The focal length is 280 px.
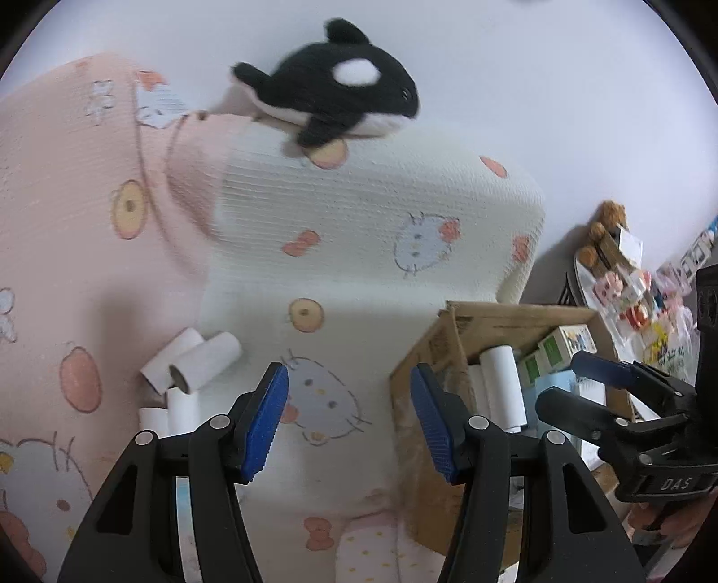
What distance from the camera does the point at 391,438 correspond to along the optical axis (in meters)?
0.352

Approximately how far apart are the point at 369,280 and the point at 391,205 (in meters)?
0.156

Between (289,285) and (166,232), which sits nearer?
(166,232)

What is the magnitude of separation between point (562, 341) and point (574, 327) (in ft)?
0.153

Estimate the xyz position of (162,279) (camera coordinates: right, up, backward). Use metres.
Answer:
(-0.270, 0.028, -0.325)

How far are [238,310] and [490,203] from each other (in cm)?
43.3

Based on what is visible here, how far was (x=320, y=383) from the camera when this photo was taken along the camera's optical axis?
15.04 inches

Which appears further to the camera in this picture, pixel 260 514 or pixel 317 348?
pixel 317 348

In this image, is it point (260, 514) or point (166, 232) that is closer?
point (260, 514)

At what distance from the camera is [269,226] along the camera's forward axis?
14.47 inches

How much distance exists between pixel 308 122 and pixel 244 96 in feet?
0.477

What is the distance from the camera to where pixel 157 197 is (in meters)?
0.264

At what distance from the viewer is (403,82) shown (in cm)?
24.8

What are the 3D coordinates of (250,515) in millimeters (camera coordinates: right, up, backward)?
(-132, -277, -255)

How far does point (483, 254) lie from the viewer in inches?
18.44

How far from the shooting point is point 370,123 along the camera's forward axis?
271mm

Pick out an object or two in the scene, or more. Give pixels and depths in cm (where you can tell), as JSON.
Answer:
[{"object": "pink blanket", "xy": [90, 251]}, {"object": "cream Hello Kitty blanket", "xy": [368, 224], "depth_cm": 39.2}, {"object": "plush orca", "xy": [332, 103], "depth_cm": 24.6}, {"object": "box", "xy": [420, 471], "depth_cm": 26.7}]

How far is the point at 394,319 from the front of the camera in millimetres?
464
